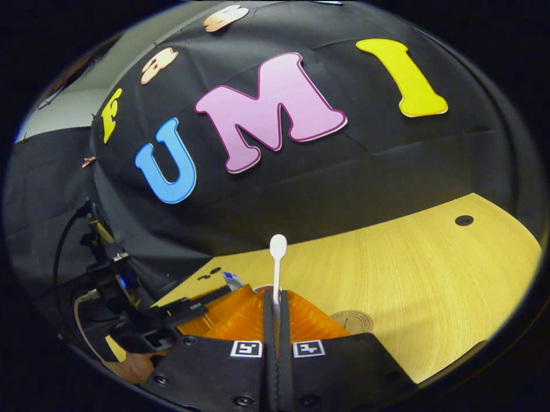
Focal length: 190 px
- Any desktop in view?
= yes
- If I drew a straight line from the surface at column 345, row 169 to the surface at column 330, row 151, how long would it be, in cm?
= 6.4
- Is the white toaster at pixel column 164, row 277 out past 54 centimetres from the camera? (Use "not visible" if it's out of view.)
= not visible
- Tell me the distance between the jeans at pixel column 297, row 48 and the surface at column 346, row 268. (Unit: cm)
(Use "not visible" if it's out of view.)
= not visible
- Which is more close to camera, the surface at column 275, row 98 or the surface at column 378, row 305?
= surface at column 378, row 305
